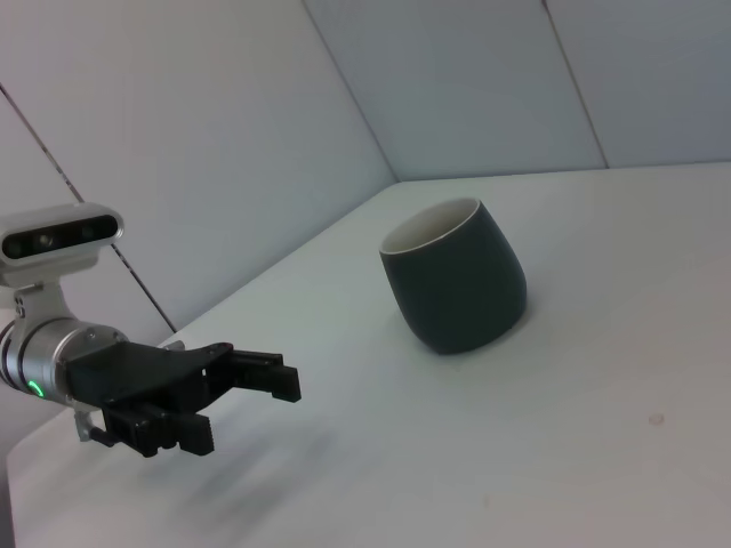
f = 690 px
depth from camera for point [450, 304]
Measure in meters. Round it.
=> 0.47 meters.
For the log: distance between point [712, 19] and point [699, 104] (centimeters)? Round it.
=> 7 centimeters.
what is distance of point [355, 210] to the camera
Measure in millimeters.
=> 954 millimeters.
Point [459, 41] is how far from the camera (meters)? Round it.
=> 0.70 meters.
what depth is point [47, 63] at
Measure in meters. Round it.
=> 0.76 meters.
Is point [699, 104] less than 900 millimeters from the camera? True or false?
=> True.
